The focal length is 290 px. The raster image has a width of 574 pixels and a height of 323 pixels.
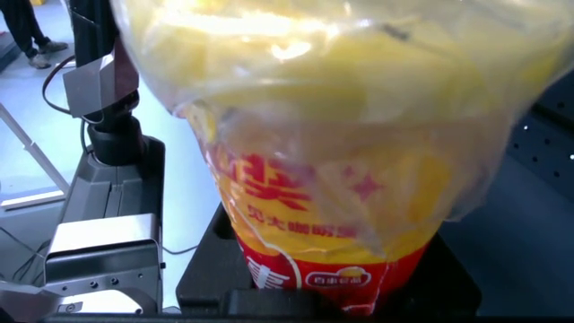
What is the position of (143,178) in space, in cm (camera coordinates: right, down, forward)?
(-22.6, 3.0, 46.1)

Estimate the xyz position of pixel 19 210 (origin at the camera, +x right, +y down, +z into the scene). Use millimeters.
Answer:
(-1166, 220, 1261)

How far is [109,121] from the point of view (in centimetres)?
41.1

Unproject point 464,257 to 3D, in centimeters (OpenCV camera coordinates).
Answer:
(15.5, 8.6, 25.4)

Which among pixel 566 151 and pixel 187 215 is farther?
pixel 187 215

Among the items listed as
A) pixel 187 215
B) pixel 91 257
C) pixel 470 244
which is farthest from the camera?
pixel 187 215

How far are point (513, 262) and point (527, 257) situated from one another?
0.053ft

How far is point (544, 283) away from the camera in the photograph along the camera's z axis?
9.33 inches

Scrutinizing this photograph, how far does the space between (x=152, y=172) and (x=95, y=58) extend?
0.618 ft

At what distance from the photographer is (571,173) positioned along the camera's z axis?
263mm

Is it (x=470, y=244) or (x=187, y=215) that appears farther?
(x=187, y=215)

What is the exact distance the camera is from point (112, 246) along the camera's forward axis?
383 mm

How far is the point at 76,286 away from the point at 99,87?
25.4 centimetres

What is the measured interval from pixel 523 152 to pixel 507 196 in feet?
0.158

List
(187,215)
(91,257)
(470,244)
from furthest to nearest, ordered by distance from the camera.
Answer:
(187,215) > (91,257) > (470,244)

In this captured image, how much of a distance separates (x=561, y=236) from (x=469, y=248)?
89 millimetres

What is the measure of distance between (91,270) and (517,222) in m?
0.493

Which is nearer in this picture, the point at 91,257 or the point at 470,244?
the point at 470,244

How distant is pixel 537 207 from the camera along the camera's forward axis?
28.2 cm

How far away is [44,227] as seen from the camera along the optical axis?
3.928 feet

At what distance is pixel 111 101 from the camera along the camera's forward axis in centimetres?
38.3

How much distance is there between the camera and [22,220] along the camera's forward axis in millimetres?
1225

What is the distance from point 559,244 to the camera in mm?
263
